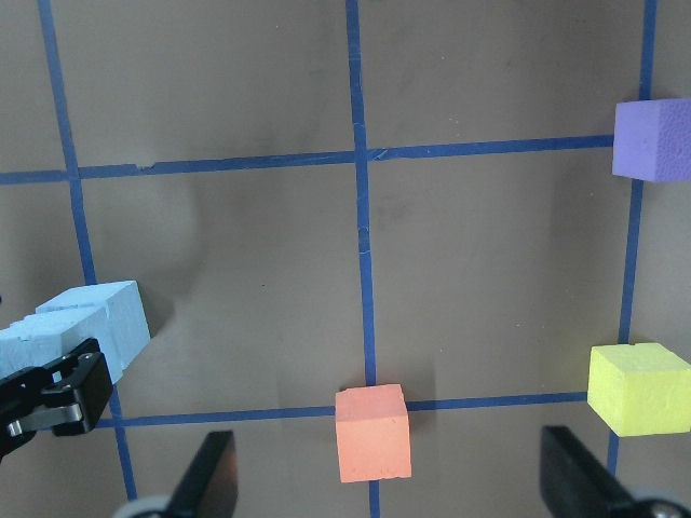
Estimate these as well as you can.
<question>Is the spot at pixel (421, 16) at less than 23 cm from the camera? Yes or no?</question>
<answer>no</answer>
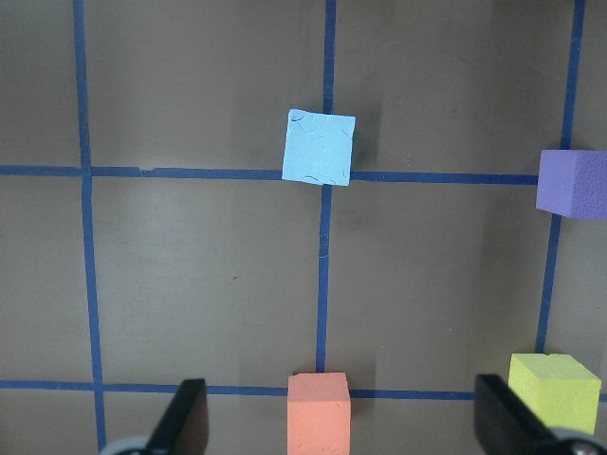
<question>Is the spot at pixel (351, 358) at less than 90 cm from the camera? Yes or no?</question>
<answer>yes</answer>
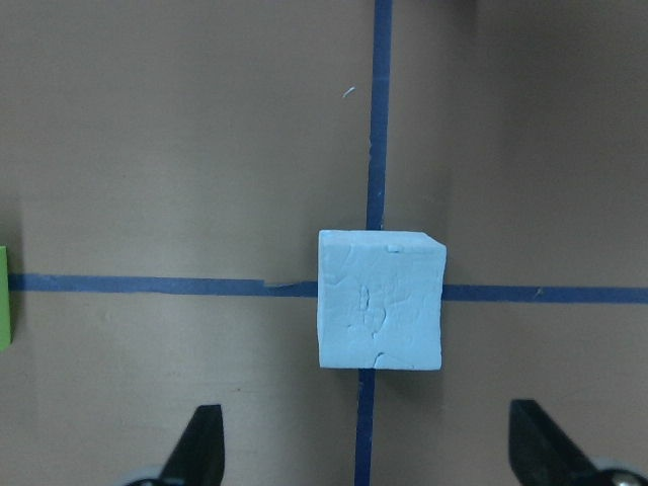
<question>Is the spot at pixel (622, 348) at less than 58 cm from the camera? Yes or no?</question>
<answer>yes</answer>
